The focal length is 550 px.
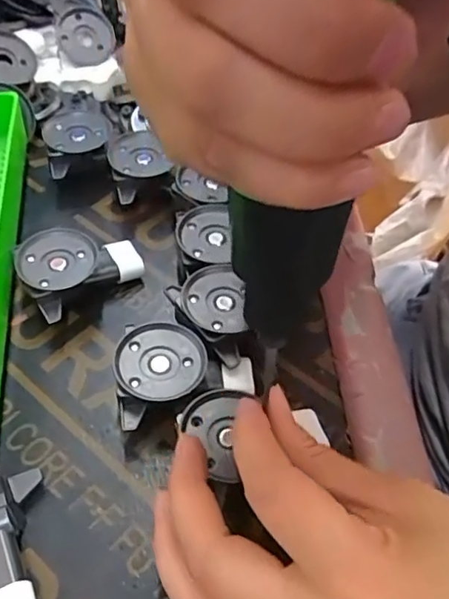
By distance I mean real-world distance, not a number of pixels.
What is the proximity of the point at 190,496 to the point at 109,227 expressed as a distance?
0.207 metres

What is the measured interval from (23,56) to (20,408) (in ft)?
0.866

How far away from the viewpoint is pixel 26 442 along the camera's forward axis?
0.251 metres

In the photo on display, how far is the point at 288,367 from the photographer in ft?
0.914

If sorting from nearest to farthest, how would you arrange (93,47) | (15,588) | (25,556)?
1. (15,588)
2. (25,556)
3. (93,47)

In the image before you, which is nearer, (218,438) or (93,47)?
(218,438)

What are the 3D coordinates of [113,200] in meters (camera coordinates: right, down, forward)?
(-0.072, -0.061, 0.361)

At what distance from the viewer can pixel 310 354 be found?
0.282 metres

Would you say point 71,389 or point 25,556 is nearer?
point 25,556

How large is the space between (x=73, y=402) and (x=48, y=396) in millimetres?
14

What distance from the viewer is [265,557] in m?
0.163

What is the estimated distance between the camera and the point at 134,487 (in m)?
0.239

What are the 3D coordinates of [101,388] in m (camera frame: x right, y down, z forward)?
(-0.063, 0.046, 0.273)

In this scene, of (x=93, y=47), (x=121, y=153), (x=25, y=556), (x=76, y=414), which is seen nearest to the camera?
(x=25, y=556)

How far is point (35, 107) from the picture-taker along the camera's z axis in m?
0.397

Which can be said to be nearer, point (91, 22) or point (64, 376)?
point (64, 376)

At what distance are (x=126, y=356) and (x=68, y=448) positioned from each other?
0.052 m

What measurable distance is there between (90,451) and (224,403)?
2.72 inches

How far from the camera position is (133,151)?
1.157 ft

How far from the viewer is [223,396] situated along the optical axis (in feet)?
0.797

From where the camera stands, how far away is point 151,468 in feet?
0.807

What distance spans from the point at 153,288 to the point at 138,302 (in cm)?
1.3

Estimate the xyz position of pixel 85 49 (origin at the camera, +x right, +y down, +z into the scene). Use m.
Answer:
(-0.108, -0.186, 0.441)
